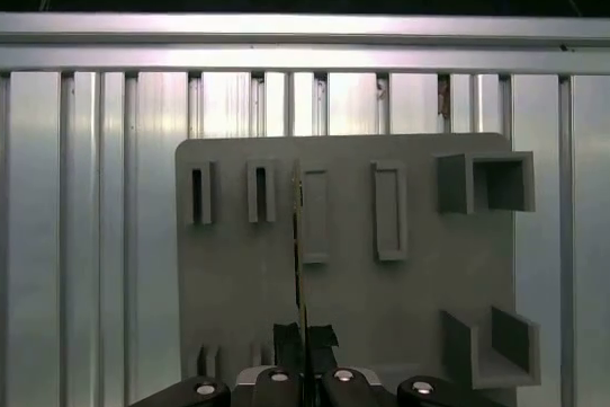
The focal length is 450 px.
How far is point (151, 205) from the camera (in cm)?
27.8
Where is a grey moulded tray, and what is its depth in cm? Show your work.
Pixel: (406, 218)
Edge pixels: (179, 268), (512, 260)
Size in pixels = √((512 − 179)² + (268 − 260)²) = 333 px
Physical size ≈ 20.7 cm
Depth = focal length × physical size ÷ size in pixels = 450 × 20.7 ÷ 333 = 28.0 cm
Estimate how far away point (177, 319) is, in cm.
27.6
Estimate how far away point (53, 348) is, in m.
0.28
